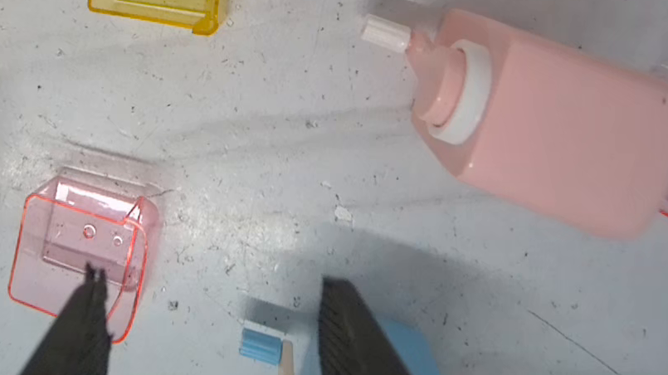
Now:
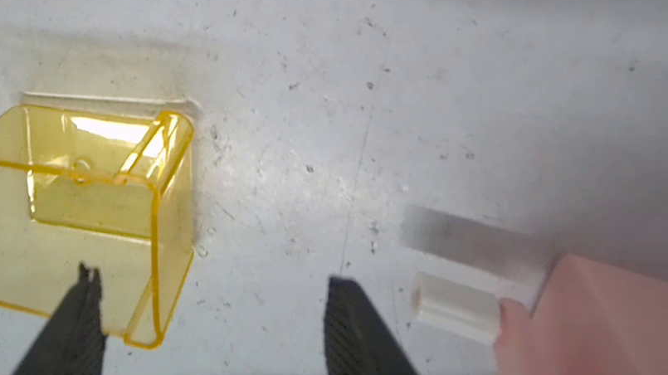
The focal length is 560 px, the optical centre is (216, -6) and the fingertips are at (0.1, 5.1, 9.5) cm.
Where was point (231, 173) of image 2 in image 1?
out of view
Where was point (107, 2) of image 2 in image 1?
out of view
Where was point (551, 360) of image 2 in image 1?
[443, 68]
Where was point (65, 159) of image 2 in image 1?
out of view
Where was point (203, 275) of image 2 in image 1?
[228, 40]
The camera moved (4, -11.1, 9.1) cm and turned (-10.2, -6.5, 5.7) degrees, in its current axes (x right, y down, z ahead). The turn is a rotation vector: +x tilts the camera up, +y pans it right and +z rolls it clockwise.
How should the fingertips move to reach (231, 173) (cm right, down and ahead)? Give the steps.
In image 1: out of view, so can't triangulate
Depth ≈ 16.3 cm
Right of the camera ≈ 0.4 cm
Down from the camera ≈ 4.9 cm
Offset = (right, down, depth) − fingertips = (0.4, 4.9, 16.3) − (0.1, 5.1, 9.5) = (0.3, -0.2, 6.8) cm
Would closing now pinch that exact spot? no
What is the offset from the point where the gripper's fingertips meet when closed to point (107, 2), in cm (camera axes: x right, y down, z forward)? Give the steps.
In image 1: out of view, so can't triangulate
Depth ≈ 15.7 cm
Right of the camera = (x − centre x) × depth / focal length = (107 − 216) × 15.7 / 560 = -3.1 cm
Down from the camera = (y − centre y) × depth / focal length = (2 − (-6)) × 15.7 / 560 = 0.2 cm
Offset = (right, down, depth) − fingertips = (-3.1, 0.2, 15.7) − (0.1, 5.1, 9.5) = (-3.2, -4.9, 6.2) cm
Would closing now pinch that exact spot? no
